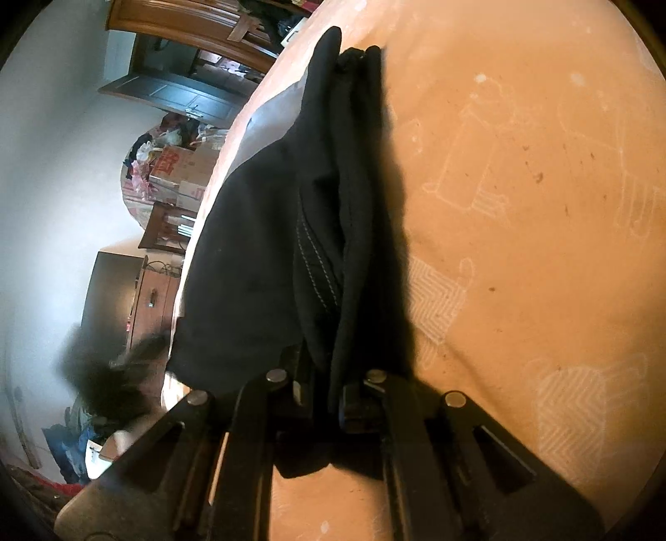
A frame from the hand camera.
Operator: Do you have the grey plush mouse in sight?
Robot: No.
